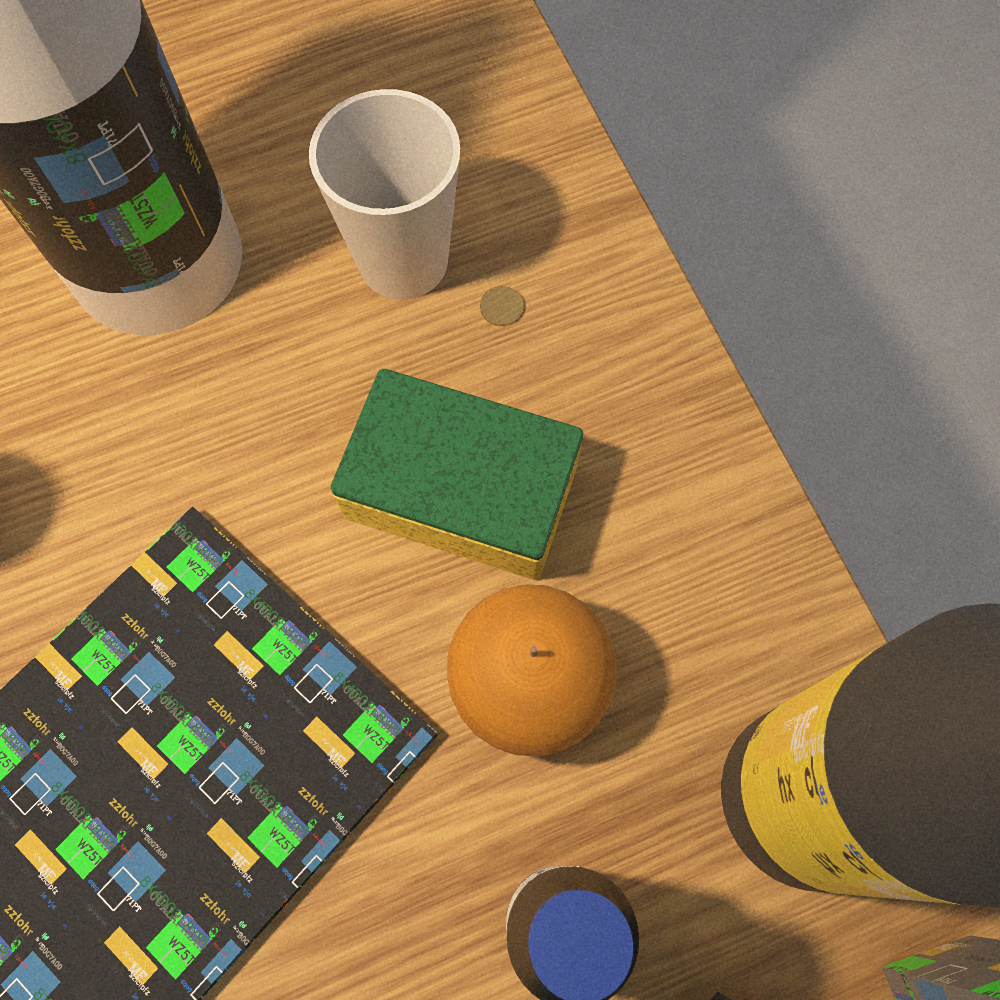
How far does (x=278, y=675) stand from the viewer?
0.445 m

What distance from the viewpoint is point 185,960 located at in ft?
1.336

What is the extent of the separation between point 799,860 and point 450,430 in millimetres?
221

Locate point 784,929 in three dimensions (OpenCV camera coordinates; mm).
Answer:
(116, 175, 419)

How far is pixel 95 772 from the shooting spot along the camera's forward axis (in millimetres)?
432

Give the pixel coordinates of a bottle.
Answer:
(571, 934)

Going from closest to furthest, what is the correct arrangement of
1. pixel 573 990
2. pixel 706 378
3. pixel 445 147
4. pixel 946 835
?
pixel 946 835
pixel 573 990
pixel 445 147
pixel 706 378

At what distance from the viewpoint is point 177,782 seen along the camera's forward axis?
0.430 meters

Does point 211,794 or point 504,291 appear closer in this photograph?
point 211,794

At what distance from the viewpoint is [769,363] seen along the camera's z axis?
4.249ft

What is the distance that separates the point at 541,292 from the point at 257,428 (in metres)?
0.156

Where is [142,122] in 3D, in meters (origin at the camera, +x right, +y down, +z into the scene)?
(-0.138, -0.146, 0.398)

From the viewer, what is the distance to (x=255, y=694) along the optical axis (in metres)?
0.442

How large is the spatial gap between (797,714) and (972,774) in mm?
110

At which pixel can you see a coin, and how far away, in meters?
(502, 306), 0.513 meters

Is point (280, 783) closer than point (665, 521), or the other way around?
point (280, 783)

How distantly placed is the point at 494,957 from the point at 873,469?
0.972 meters

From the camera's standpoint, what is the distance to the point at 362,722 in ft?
1.437

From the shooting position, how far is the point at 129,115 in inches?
15.32
